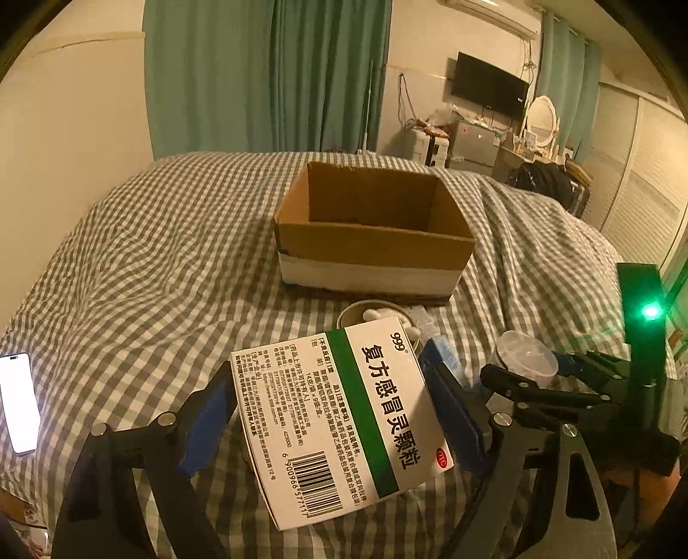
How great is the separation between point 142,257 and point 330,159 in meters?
0.570

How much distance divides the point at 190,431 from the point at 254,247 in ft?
1.297

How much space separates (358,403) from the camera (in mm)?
100

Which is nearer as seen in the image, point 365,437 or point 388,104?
point 365,437

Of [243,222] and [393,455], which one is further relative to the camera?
[243,222]

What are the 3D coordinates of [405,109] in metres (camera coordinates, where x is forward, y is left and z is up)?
(1.923, -0.655, 1.699)

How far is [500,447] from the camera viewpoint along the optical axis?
2.30 inches

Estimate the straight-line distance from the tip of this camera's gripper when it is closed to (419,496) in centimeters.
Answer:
17.3

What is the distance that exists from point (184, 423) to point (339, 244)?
24.4 centimetres

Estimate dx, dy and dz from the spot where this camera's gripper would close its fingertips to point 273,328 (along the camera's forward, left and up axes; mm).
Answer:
(180, 73, -5)

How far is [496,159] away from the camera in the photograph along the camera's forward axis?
1.841 meters

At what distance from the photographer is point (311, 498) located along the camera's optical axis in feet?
0.255

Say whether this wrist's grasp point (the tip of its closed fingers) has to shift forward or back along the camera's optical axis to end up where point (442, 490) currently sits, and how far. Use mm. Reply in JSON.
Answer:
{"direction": "forward", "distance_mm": 50}

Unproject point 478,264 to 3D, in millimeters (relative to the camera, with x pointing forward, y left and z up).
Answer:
(430, -263, 55)

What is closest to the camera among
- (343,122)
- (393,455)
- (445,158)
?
(393,455)

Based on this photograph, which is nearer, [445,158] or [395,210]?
[395,210]

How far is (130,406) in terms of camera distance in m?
0.156

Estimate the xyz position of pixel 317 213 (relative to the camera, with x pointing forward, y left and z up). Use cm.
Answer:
(48.0, 3.0, 15.3)

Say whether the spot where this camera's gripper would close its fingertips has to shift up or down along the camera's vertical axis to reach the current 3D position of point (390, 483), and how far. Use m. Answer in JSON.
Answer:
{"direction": "down", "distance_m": 0.039}

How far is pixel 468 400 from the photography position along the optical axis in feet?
0.269

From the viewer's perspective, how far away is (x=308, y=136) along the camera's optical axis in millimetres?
2276

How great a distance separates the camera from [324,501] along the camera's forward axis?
7.8cm

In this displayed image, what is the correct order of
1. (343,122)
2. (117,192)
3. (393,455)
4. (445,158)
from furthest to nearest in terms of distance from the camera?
(343,122), (445,158), (117,192), (393,455)

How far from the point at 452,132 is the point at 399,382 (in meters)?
2.335

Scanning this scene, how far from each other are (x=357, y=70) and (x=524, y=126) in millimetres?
1667

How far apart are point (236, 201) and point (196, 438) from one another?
562 millimetres

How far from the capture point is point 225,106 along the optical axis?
3.456ft
